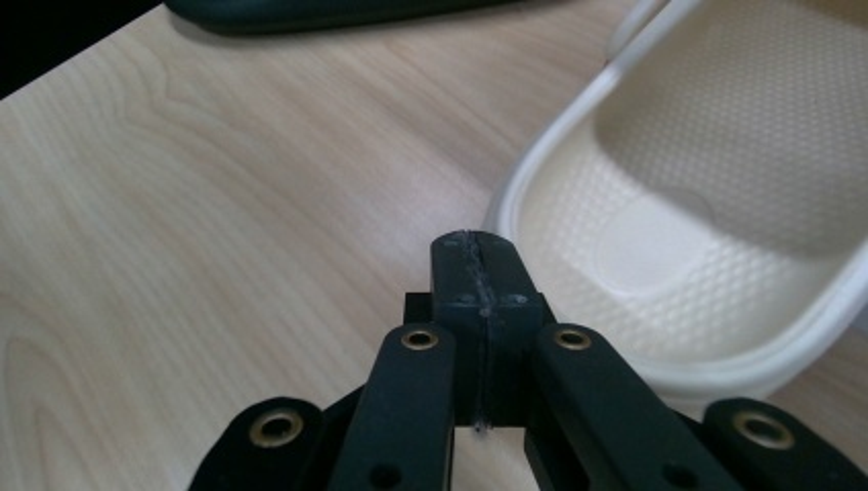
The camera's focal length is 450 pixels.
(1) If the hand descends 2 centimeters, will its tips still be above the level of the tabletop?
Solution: yes
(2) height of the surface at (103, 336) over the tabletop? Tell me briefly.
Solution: Relative to the tabletop, the height of the surface at (103, 336) is 0.0 centimeters.
